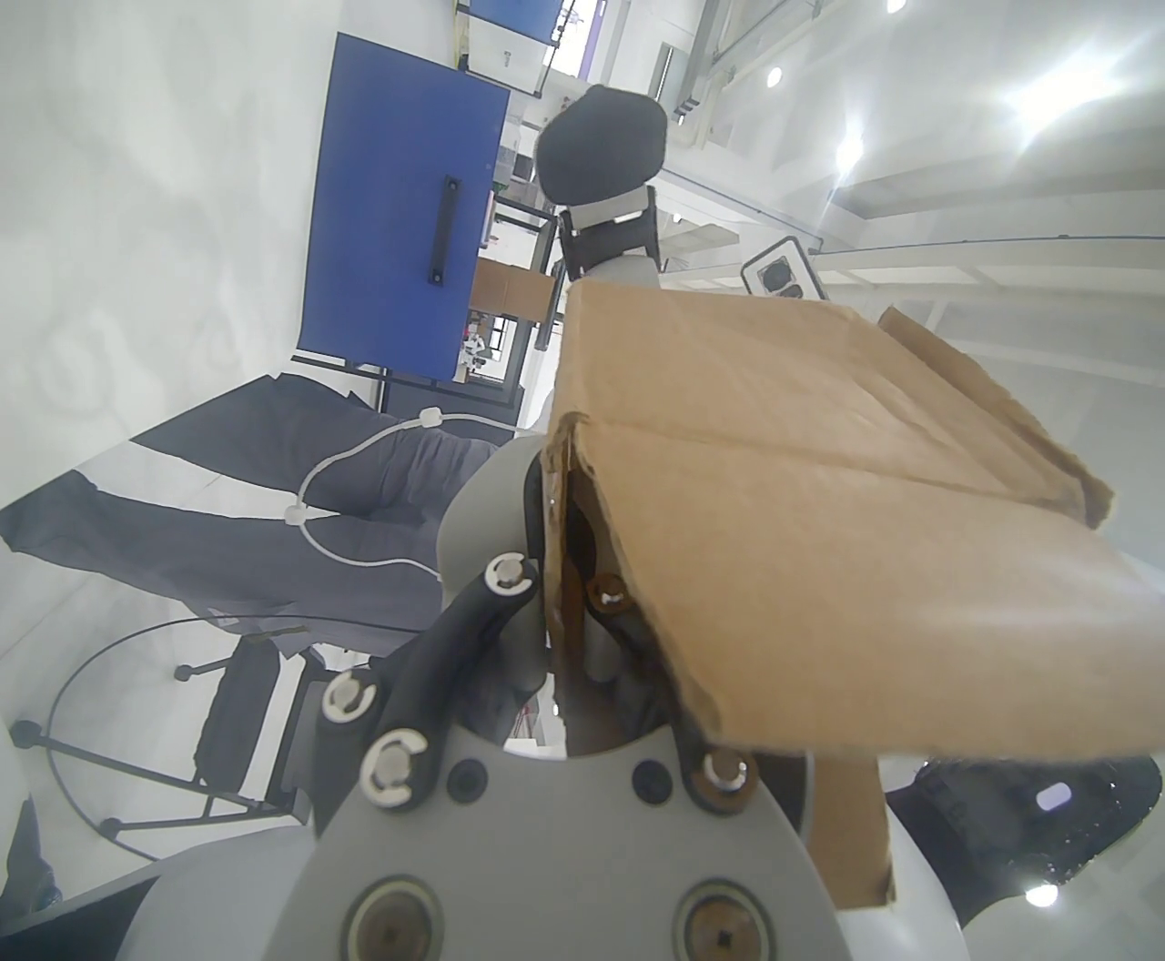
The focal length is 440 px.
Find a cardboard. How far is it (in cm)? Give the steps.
Position in the image: (503, 288)
Edge pixels: (505, 316), (518, 267)
Size in the image = √((518 - 505)² + (316 - 267)²) = 51 px
True size ≈ 8.5 cm
Depth = focal length · true size / size in the image = 440 · 8.5 / 51 = 73.3 cm
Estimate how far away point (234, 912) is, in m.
0.263
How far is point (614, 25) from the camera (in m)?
5.125
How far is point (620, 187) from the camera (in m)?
0.193
